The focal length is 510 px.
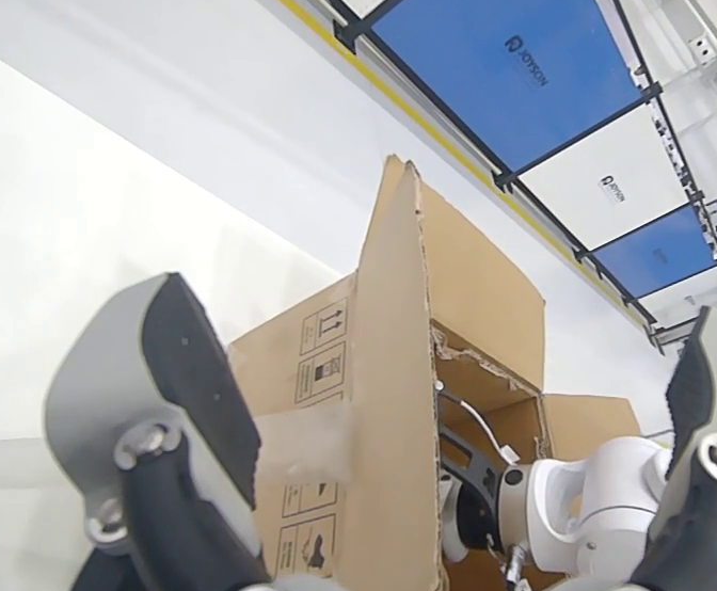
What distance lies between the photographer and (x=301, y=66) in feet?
6.594

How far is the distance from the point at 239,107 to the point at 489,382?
1.385 m

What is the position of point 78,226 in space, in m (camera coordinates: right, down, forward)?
(-0.215, -0.054, 0.428)

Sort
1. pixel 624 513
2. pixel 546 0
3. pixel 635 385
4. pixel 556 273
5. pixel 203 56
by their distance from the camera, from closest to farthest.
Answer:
pixel 624 513
pixel 203 56
pixel 546 0
pixel 556 273
pixel 635 385

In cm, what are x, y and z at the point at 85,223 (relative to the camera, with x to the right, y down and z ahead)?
(-21.3, -5.7, 43.4)

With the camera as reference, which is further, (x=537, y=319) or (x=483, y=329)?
(x=537, y=319)

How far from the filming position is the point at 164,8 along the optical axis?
5.051ft

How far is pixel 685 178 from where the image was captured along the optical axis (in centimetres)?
339.2

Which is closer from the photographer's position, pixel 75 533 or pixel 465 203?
pixel 75 533

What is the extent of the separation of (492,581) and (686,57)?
8.773m

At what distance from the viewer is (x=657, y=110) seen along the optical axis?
282.5 cm

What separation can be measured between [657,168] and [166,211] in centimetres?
369.1

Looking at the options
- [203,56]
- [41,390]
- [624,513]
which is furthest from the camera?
[203,56]

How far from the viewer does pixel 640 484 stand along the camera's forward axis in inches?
12.69

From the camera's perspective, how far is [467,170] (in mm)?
3011

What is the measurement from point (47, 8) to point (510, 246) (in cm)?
252.4

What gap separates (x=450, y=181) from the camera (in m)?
2.772

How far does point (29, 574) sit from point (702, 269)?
18.632ft

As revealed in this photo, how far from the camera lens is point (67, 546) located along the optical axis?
0.338 m

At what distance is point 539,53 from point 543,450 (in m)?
2.534

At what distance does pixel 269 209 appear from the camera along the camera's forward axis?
1562 millimetres

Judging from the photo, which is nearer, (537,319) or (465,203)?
(537,319)

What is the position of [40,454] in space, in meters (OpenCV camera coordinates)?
(-0.198, 0.100, 0.348)
